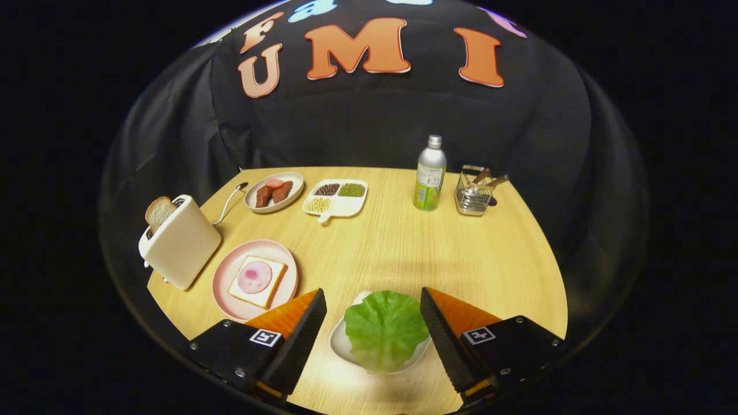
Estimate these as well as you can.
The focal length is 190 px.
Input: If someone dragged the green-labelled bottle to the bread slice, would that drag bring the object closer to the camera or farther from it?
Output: closer
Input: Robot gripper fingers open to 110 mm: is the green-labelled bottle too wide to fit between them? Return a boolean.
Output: False
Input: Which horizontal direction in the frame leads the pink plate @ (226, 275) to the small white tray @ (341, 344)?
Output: right
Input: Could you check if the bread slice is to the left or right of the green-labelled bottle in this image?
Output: left
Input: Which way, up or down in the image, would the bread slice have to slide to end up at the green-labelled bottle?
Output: up
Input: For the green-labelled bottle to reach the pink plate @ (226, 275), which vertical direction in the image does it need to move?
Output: down
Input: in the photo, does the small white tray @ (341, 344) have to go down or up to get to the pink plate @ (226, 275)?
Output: up
